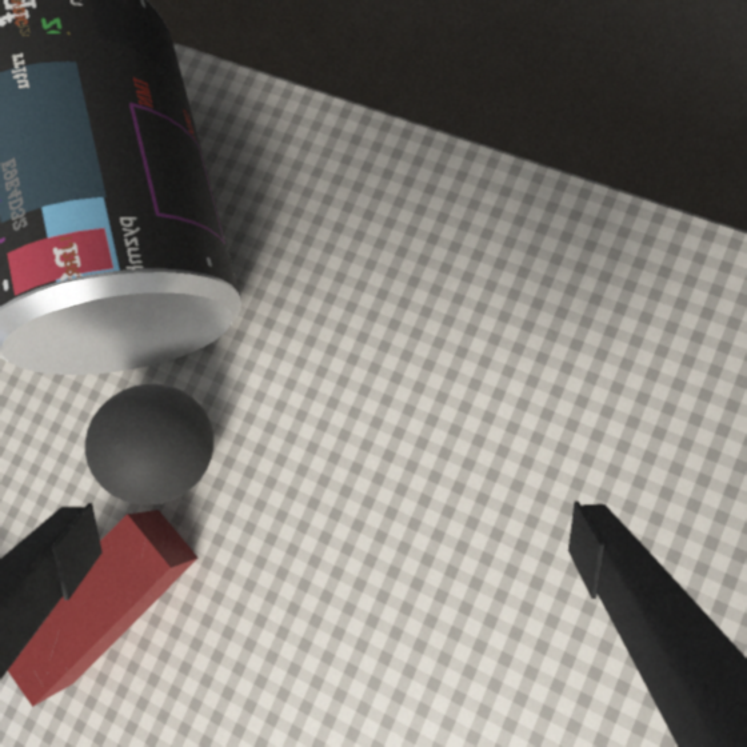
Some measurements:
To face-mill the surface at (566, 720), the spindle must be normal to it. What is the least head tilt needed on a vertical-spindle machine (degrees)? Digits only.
0
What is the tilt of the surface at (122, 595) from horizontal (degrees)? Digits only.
0
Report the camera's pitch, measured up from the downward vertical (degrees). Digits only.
12
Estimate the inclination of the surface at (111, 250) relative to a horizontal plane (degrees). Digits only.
30
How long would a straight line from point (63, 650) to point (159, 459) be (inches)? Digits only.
2.9
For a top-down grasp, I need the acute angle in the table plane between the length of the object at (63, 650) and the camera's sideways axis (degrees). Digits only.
45
